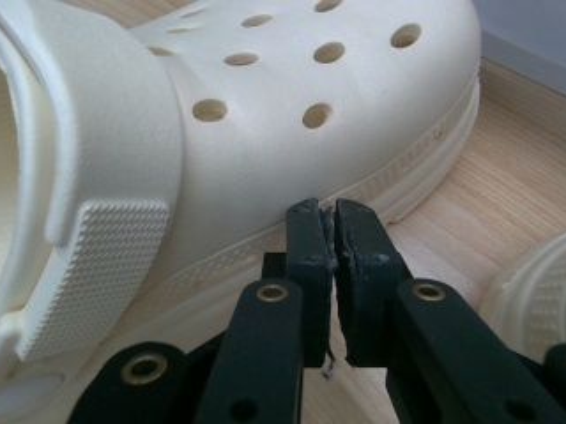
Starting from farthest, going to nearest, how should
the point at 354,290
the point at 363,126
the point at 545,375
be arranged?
the point at 363,126, the point at 354,290, the point at 545,375

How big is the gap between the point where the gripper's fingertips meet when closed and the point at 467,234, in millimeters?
65

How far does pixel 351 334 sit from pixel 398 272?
0.016 meters

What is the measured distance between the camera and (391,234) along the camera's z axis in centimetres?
14.6

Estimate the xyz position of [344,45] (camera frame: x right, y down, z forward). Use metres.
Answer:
(0.017, -0.045, 0.103)

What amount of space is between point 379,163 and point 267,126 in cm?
3.2

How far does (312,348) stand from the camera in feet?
0.251

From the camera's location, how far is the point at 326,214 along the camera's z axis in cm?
9.9

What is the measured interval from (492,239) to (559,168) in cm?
4.3

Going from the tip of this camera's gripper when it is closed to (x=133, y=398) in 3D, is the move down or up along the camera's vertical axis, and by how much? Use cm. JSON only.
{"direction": "down", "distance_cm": 1.8}

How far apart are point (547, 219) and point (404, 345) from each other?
10.9cm

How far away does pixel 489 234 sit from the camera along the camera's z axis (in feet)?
0.464

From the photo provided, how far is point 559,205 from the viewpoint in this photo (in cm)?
14.2

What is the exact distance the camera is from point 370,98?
9.5cm

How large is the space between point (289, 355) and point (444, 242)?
0.349 ft

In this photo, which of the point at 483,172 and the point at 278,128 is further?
the point at 483,172

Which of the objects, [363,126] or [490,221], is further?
[490,221]

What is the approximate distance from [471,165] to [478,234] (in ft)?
0.100

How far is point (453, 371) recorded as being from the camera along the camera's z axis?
0.051 meters

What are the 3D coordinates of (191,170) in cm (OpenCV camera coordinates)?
(-2.1, -1.0, 9.2)

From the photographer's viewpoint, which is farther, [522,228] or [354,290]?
[522,228]

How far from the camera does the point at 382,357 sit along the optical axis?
0.251ft

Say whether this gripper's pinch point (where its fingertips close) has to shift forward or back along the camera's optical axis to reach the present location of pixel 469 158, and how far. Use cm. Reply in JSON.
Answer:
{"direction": "forward", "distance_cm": 4.4}

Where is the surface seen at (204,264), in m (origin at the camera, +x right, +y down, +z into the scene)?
(-0.018, 0.012, 0.090)

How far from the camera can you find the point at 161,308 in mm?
90

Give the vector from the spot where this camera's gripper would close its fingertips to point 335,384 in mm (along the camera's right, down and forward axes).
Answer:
(5, 51, 16)

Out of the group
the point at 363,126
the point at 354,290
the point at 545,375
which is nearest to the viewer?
the point at 545,375
